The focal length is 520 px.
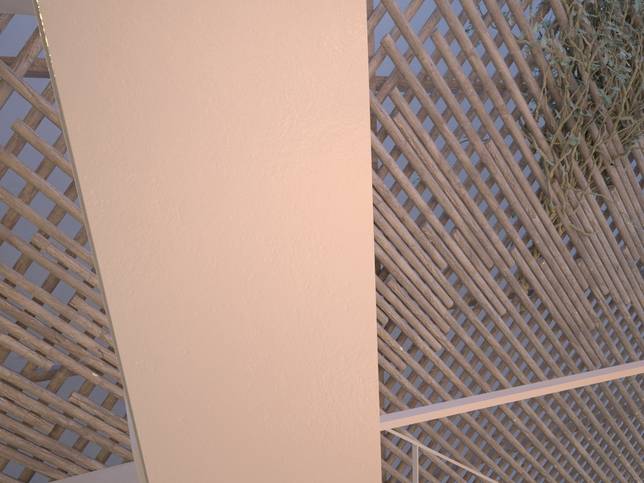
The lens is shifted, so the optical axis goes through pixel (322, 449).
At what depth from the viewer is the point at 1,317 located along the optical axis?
1.38 m

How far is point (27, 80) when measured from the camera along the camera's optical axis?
2489 mm

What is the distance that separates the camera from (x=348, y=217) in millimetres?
286

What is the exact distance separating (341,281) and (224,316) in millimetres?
70

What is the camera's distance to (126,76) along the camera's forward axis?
229mm

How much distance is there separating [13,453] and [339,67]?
5.07 ft

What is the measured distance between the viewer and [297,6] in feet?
0.80

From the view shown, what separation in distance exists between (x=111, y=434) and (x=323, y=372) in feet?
4.77

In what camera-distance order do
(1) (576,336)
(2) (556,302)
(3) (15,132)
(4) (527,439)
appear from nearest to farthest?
1. (3) (15,132)
2. (2) (556,302)
3. (1) (576,336)
4. (4) (527,439)

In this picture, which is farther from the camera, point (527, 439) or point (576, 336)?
point (527, 439)

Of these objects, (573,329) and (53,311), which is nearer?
(573,329)

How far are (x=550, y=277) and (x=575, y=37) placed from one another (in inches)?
33.5

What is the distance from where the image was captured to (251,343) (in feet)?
0.95

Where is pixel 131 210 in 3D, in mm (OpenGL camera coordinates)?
(-91, 114, -247)

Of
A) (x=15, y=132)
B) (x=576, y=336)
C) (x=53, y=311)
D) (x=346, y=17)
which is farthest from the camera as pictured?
(x=53, y=311)

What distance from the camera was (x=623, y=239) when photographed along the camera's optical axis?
2.43 meters

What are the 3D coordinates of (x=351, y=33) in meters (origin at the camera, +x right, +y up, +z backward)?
(0.01, 0.21, -0.26)

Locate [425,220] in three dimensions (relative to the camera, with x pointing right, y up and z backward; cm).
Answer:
(39, 87, -196)

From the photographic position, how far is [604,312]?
2.53m

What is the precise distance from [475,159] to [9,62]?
2.97 meters

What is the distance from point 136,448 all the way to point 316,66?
317 mm

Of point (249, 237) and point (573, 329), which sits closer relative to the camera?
point (249, 237)

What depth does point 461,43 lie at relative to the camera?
1.74 metres
